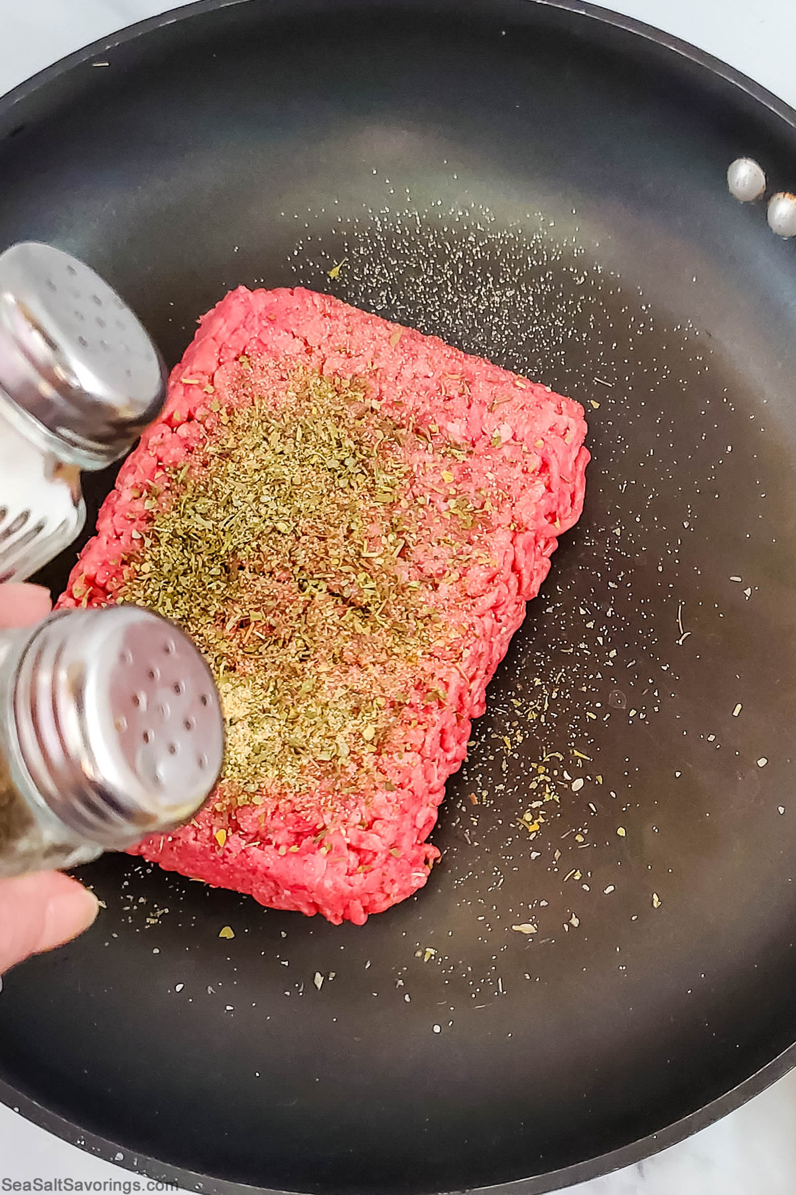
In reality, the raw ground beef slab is 11cm wide.
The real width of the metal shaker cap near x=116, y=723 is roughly 4cm.
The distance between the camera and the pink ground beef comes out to 33cm.
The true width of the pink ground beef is 12cm.
